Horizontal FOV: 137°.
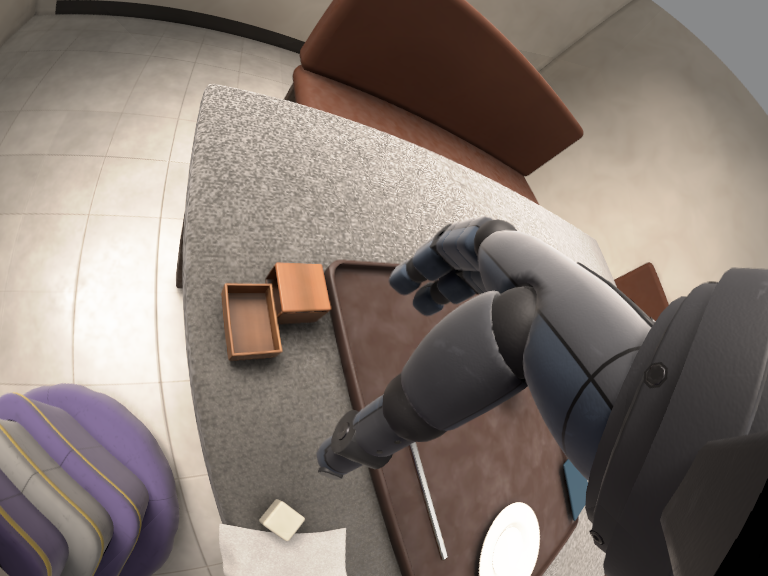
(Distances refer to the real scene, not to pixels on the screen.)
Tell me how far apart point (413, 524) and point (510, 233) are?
1.315 feet

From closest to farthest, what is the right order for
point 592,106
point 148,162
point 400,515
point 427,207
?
point 400,515
point 427,207
point 148,162
point 592,106

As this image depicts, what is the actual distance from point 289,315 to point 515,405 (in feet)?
1.52

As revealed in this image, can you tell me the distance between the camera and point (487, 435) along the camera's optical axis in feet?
1.58

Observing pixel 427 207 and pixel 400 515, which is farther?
pixel 427 207

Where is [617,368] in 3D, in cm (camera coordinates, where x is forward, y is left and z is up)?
(4.2, -3.8, -1.3)

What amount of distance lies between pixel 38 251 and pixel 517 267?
1322 mm

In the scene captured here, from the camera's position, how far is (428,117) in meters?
1.40

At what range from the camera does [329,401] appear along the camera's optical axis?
1.185 feet

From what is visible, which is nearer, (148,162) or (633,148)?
(148,162)

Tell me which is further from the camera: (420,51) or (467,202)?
(420,51)

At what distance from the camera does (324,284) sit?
0.37m

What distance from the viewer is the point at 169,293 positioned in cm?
90.9

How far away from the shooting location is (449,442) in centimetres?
42.8

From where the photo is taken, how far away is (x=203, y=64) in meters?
1.39

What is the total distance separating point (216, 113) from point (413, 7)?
898 millimetres

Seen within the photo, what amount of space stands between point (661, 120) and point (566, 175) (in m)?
1.11

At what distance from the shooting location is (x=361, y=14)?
82.4 centimetres

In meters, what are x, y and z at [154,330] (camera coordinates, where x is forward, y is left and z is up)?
(0.832, 0.730, -0.135)

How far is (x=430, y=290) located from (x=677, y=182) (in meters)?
2.94

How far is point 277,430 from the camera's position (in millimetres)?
309

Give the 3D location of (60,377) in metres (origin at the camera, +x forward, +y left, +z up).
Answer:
(0.571, 0.955, -0.264)

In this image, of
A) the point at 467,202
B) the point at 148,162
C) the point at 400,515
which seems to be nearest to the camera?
the point at 400,515
